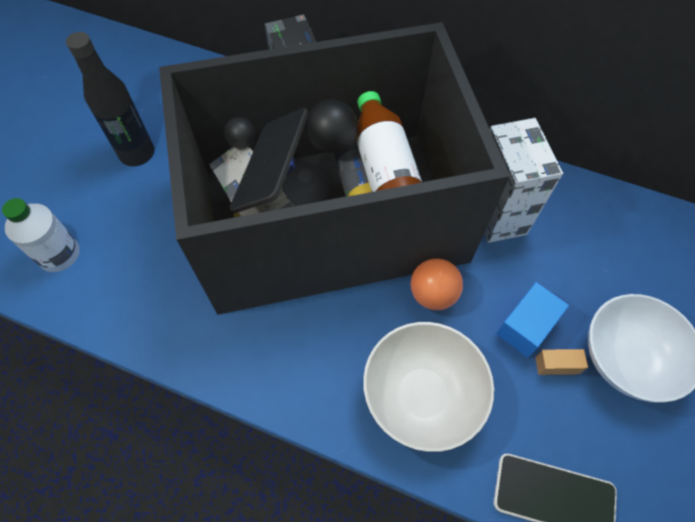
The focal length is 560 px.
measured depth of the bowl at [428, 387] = 29.3 inches.
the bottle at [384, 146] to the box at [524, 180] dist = 7.3 inches.
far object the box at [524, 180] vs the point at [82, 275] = The point at [82, 275].
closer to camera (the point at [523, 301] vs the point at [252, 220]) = The point at [252, 220].
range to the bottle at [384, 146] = 27.1 inches.
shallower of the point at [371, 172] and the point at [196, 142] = The point at [371, 172].
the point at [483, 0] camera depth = 33.3 inches.
